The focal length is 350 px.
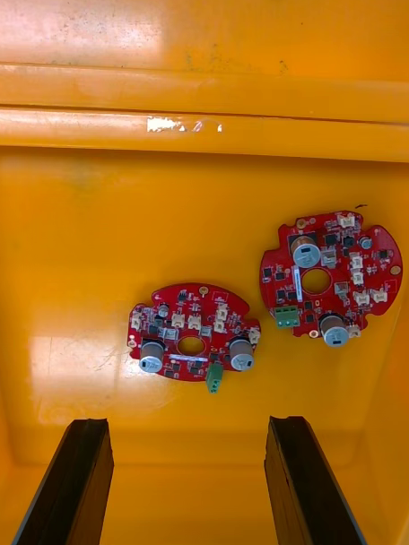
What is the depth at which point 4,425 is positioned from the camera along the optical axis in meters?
0.285

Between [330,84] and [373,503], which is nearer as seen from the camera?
[330,84]

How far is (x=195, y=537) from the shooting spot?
28.5cm

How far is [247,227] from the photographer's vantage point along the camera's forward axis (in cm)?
22.9

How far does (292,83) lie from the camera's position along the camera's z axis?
0.458ft

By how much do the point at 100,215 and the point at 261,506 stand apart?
275mm

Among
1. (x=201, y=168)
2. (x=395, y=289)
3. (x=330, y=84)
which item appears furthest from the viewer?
(x=395, y=289)

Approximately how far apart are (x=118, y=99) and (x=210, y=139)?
1.58 inches

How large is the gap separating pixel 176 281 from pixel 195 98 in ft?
0.424

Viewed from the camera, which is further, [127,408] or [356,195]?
[127,408]

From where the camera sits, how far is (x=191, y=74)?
137 mm

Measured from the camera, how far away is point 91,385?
0.278 metres

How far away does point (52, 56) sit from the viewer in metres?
0.185

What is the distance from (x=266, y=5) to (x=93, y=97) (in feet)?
0.374

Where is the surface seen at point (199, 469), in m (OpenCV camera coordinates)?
(-0.005, 0.178, 0.321)

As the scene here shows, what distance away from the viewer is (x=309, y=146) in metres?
0.149

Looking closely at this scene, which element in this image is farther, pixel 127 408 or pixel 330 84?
pixel 127 408

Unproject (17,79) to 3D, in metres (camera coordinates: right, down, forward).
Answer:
(-0.073, -0.076, 0.132)

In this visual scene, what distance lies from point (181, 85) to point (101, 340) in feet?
0.615

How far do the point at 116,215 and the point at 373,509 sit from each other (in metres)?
0.309

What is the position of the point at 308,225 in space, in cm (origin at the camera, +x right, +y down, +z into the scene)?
(6.5, -3.0, 22.4)

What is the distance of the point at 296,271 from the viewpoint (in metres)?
0.236

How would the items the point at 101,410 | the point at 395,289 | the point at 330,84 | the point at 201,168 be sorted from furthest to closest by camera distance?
the point at 101,410 → the point at 395,289 → the point at 201,168 → the point at 330,84
